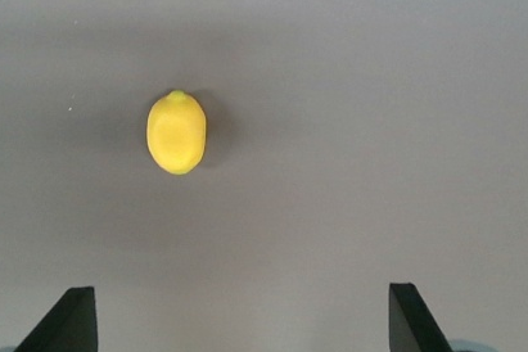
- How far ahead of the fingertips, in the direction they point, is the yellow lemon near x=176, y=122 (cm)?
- 34.3 cm.
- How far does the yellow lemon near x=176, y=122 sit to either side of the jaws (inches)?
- Left 3.4 in.
